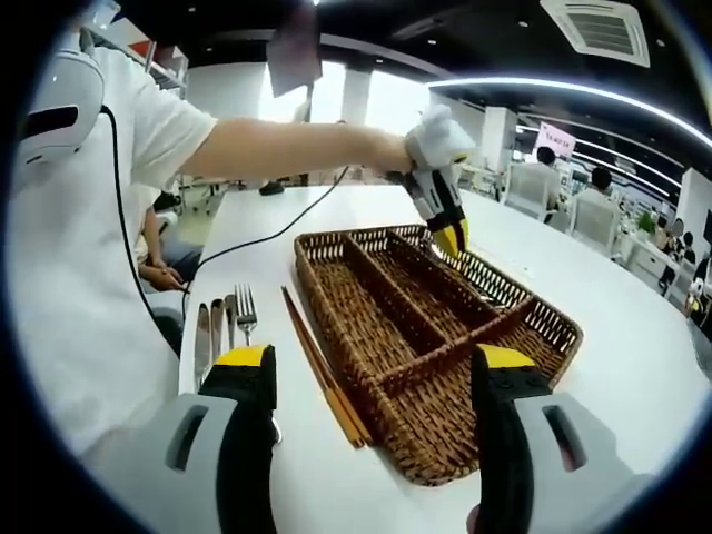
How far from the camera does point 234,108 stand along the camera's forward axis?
3.15m

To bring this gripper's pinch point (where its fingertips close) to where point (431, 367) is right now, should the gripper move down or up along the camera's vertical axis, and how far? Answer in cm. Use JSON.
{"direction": "down", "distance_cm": 4.8}

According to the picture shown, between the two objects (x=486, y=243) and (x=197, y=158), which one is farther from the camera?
(x=486, y=243)

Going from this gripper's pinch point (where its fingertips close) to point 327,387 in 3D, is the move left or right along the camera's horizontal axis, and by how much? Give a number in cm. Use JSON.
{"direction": "left", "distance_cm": 4.8}

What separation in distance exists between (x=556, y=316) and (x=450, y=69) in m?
5.06

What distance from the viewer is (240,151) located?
253 mm

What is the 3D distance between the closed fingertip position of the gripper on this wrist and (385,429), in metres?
0.07

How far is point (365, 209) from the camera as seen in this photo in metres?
0.67

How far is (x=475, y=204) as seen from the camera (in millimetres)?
929

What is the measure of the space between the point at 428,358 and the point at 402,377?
0.087ft

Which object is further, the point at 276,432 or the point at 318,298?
the point at 318,298

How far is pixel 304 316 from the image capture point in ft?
0.87

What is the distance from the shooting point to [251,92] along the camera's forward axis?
3.17m

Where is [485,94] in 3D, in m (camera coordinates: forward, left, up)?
(4.287, -2.821, 3.757)

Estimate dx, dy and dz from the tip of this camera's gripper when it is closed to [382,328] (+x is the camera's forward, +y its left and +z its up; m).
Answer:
(0.129, -0.003, -0.035)

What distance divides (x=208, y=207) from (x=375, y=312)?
3443 millimetres

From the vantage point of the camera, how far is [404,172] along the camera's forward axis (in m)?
0.30

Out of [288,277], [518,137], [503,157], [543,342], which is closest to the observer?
[543,342]

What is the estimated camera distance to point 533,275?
0.41m

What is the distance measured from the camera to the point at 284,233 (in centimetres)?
47.3

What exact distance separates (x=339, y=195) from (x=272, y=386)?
0.75 meters

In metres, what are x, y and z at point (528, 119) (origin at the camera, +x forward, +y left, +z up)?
(4.239, -4.014, 3.251)

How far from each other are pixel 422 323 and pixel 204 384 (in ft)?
0.65

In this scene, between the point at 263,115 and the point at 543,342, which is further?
the point at 263,115

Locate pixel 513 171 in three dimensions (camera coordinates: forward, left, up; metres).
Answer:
(1.852, -1.369, 0.732)

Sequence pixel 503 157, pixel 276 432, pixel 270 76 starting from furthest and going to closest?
pixel 503 157 → pixel 270 76 → pixel 276 432

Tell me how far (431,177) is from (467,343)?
0.21 meters
